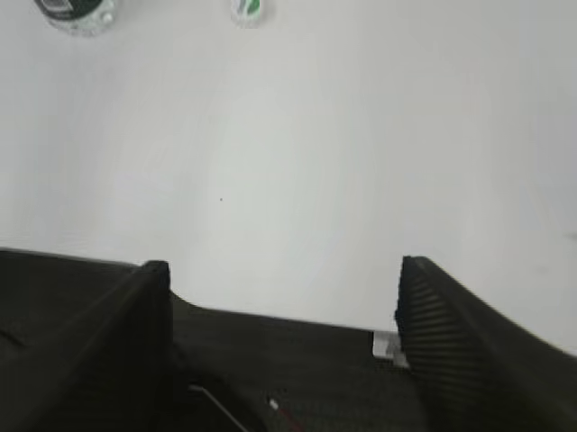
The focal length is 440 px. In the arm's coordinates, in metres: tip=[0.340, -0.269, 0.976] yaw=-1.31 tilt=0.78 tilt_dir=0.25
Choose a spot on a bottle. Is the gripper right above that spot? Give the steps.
Bottle: pixel (77, 17)
Where the gripper would land: (276, 352)
Error right in the picture ≈ -0.159 m
Error up in the picture ≈ 0.244 m
Picture right, in the arm's axes = (cos(yaw), sin(yaw)) = (cos(-1.31), sin(-1.31)) = (0.258, -0.966)
Picture up, in the arm's axes = (-sin(yaw), cos(yaw)) = (0.966, 0.258)
Move = error right · picture right + error up · picture up = -0.159 · (0.258, -0.966) + 0.244 · (0.966, 0.258) = (0.195, 0.217) m
New position = tip + move = (0.340, -0.269) + (0.195, 0.217) = (0.535, -0.052) m
Length of the move = √(0.195² + 0.217²) = 0.292 m
Lined up (within 0.02 m)? 0.292 ≥ 0.02, so no
